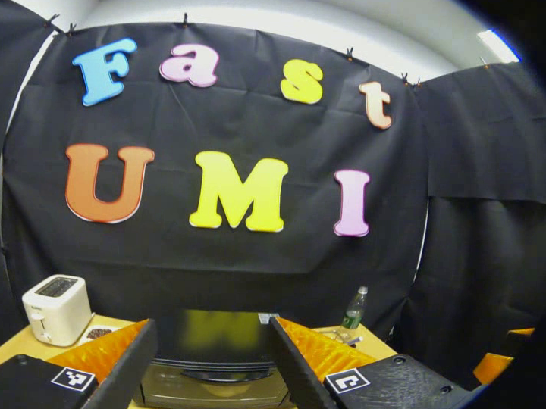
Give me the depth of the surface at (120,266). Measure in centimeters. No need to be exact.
62 cm
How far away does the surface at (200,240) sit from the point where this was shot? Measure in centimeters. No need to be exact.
74 cm
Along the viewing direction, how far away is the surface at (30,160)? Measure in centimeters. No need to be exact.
47 cm
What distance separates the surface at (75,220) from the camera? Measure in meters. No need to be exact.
0.56 m
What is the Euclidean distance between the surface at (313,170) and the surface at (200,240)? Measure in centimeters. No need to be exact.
50 cm
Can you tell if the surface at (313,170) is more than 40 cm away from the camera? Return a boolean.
true
